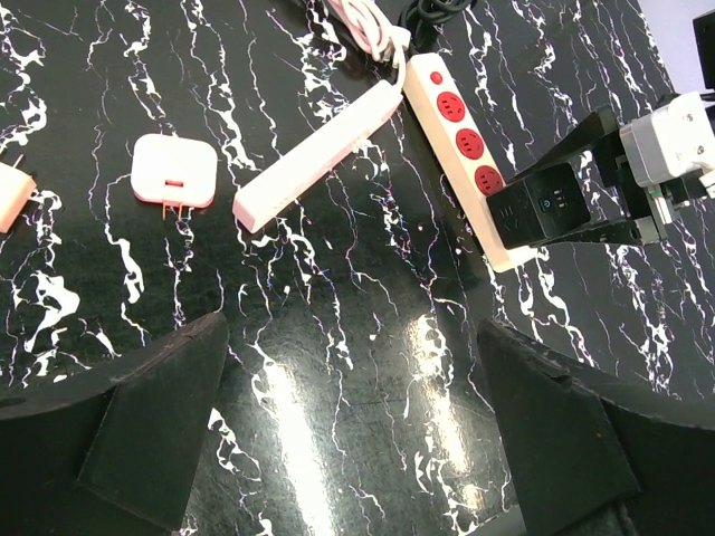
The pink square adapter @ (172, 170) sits 35.6 cm from the camera.
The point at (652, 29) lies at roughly 70.9 cm from the camera.
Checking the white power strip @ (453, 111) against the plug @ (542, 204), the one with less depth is the plug.
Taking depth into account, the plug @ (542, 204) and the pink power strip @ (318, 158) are 20.2 cm apart.
